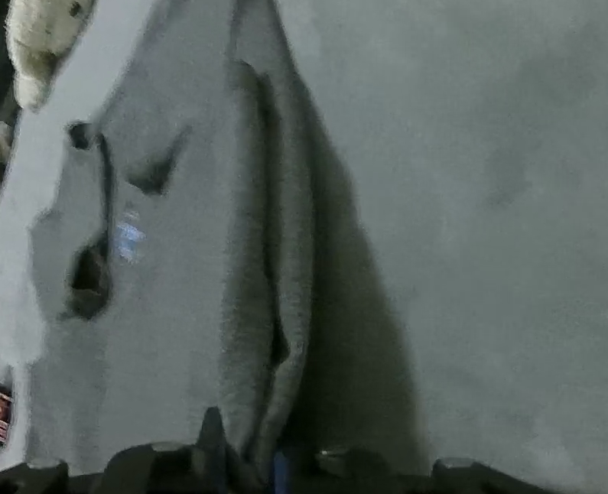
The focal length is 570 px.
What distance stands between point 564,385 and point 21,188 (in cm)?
79.9

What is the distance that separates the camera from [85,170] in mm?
427

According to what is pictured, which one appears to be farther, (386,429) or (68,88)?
(68,88)

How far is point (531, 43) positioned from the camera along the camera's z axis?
0.139 m

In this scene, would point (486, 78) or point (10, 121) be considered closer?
point (486, 78)

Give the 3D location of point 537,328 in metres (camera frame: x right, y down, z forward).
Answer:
(0.053, 0.018, 0.120)

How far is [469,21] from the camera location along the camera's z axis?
15.8cm

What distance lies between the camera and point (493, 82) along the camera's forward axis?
0.481 ft

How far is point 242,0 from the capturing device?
0.866ft

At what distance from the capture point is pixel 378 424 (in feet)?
0.492

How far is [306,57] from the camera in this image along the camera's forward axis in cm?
22.3

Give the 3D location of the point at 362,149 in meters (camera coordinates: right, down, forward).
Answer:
(0.019, -0.032, 0.184)

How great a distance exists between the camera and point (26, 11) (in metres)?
0.635

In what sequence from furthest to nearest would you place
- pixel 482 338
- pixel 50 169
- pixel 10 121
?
pixel 10 121 → pixel 50 169 → pixel 482 338

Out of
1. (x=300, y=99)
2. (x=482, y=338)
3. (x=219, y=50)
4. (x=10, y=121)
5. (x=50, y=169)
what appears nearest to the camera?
(x=482, y=338)

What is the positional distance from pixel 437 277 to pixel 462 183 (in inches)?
1.02

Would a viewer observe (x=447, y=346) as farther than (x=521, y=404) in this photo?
Yes

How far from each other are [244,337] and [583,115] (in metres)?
0.102

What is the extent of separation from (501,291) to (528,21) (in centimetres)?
7.5

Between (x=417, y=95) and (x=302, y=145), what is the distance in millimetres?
45

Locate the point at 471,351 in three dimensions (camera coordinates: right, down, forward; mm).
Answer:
(41, 25, 133)

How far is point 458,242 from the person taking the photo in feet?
0.475

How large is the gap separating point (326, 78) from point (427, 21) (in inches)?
1.96
